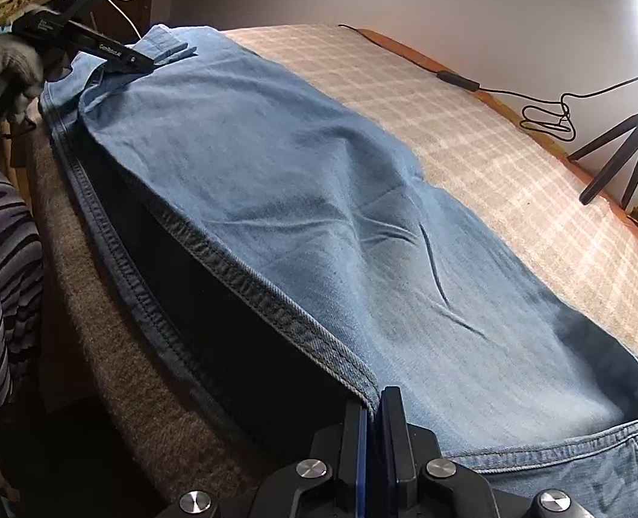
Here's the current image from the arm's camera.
I want to know how far the pants at 338,218 is from the camera. Reply in plain English.
I'd estimate 22.5cm.
I want to know how far the surface at 491,146 is from the camera. Reply in plain English.
I'd estimate 39.5cm.
I want to know how far the surface at 567,415 is from the camera. Reply in plain English.
I'd estimate 18.2cm.
I want to know how far the surface at 501,101 is from the camera. Reply in plain English.
I'd estimate 50.8cm.
